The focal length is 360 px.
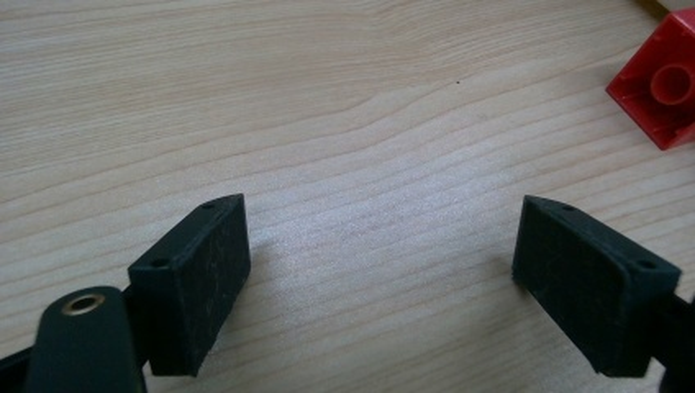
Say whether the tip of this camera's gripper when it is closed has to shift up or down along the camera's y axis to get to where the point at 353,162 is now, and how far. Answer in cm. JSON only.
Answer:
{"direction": "up", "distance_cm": 1.9}

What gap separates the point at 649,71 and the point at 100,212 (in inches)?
7.48

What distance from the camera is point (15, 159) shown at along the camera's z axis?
12.0 cm

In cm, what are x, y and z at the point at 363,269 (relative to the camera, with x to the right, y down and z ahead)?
(0.4, 2.1, 10.3)

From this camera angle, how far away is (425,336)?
0.311 ft

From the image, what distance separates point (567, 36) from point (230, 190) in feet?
0.50

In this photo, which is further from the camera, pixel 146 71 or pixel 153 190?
pixel 146 71

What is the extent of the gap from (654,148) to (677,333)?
97 mm

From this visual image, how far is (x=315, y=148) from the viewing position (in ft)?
0.41

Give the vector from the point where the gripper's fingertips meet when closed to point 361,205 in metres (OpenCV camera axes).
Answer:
(-0.005, -0.005, 0.000)

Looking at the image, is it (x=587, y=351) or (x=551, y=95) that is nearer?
(x=587, y=351)

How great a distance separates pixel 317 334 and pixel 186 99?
0.325 ft

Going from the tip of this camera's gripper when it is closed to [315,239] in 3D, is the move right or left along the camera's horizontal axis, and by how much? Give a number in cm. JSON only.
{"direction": "left", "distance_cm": 1.9}

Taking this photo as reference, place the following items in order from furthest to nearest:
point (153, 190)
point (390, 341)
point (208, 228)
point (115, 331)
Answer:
1. point (153, 190)
2. point (390, 341)
3. point (208, 228)
4. point (115, 331)

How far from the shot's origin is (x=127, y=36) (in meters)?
0.15

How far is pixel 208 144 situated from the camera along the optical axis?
12.4cm

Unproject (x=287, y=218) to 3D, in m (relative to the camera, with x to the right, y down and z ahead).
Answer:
(-0.019, 0.007, 0.111)

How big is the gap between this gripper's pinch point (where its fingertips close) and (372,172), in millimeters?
17

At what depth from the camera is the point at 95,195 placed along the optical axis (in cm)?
11.4

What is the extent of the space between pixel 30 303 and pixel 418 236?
0.11 metres

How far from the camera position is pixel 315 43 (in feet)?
0.49

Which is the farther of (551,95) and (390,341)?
(551,95)

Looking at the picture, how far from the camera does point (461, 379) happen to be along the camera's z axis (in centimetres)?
9.0

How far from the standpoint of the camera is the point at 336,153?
12.3 cm

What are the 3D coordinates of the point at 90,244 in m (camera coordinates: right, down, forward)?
(-0.077, 0.014, 0.106)

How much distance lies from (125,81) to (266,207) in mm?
82

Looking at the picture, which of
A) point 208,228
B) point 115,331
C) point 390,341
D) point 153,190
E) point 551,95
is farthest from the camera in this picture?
point 551,95
